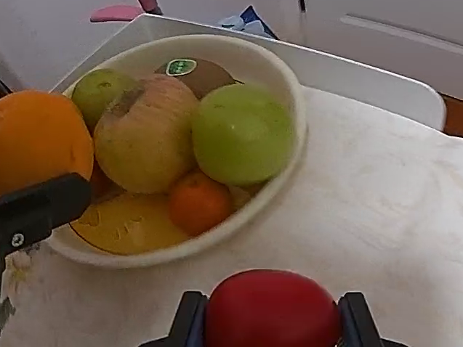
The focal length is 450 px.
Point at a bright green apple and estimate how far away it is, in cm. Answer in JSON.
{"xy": [243, 135], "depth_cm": 21.6}
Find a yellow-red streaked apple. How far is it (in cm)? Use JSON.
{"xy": [145, 135], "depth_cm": 23.2}
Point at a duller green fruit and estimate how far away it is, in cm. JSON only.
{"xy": [98, 91], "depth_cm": 28.3}
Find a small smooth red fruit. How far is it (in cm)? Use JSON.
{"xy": [272, 327], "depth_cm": 10.4}
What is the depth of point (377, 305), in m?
0.22
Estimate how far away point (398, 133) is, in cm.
28.3
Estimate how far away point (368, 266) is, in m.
0.24
